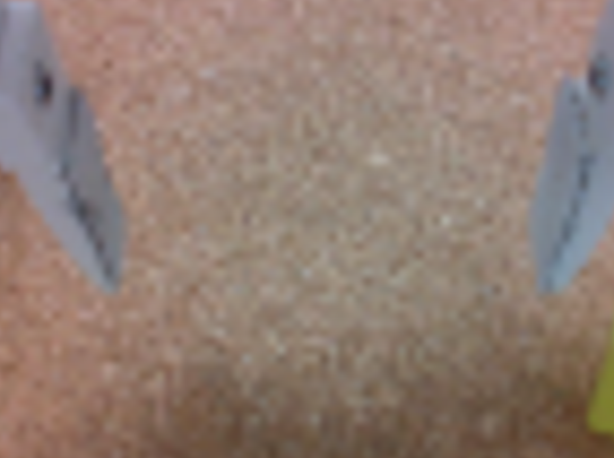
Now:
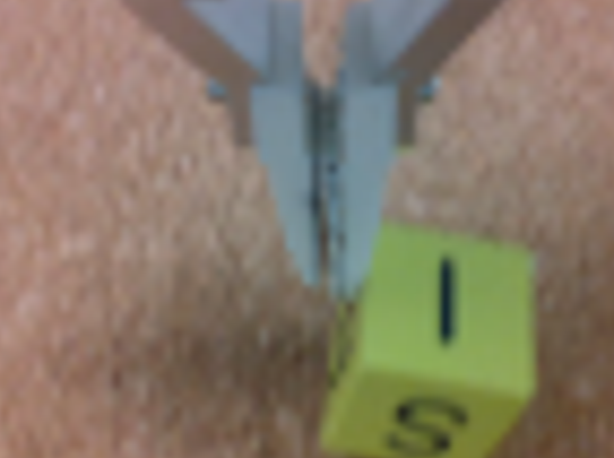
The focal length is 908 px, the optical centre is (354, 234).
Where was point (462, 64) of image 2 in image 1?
out of view
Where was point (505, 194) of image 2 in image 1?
out of view
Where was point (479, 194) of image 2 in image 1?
out of view
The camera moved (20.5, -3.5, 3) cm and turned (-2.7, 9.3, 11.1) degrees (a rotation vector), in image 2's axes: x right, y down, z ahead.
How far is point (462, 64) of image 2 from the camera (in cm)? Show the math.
Same point in image 1: out of view, so can't triangulate
Depth by eye ≈ 27.6 cm
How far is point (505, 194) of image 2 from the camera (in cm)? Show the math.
Same point in image 1: out of view, so can't triangulate
Depth by eye ≈ 24.5 cm
